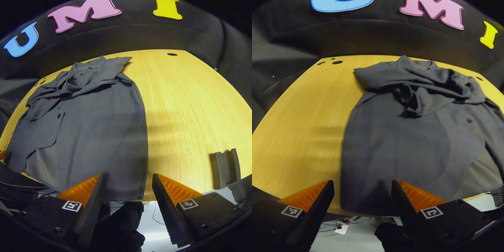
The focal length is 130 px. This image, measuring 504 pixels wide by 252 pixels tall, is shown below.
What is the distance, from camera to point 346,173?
0.17 metres

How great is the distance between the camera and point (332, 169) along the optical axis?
17.6 cm

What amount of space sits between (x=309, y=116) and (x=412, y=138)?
0.750 ft

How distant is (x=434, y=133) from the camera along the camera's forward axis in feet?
0.74

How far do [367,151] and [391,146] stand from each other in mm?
41

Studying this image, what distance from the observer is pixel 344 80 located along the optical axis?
0.37 m

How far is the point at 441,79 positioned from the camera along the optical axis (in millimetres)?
321

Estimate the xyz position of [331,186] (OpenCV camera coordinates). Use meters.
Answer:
(-0.052, 0.080, 0.121)

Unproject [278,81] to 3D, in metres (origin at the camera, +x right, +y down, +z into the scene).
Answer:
(-0.558, -0.301, 0.497)

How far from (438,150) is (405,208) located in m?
0.15

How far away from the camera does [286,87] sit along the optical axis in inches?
21.78

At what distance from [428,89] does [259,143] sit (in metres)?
0.46

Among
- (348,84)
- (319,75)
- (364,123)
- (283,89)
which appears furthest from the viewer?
(283,89)

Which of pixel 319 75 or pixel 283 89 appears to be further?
pixel 283 89

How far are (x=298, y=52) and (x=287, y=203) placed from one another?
77.9 cm

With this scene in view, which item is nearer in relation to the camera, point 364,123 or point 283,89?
point 364,123

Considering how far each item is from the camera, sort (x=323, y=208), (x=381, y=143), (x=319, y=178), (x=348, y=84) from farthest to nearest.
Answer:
(x=348, y=84) > (x=381, y=143) > (x=319, y=178) > (x=323, y=208)

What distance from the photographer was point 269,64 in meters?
0.40

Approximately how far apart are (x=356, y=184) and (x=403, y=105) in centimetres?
21.0

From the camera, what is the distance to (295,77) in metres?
0.56

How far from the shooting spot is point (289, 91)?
1.094ft

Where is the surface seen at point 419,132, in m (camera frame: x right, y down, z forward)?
(0.081, 0.014, 0.227)

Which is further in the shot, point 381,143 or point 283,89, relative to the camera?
point 283,89
